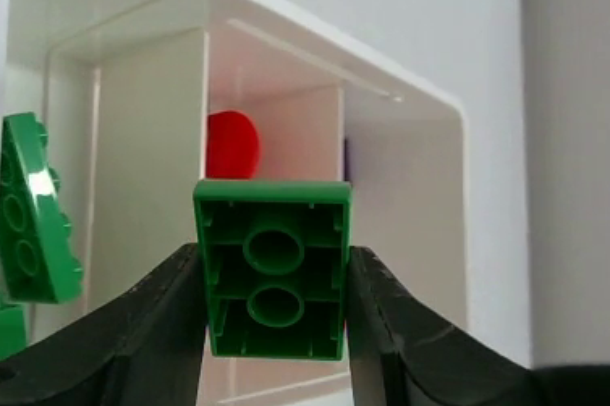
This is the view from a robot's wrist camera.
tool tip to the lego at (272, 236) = 12 mm.
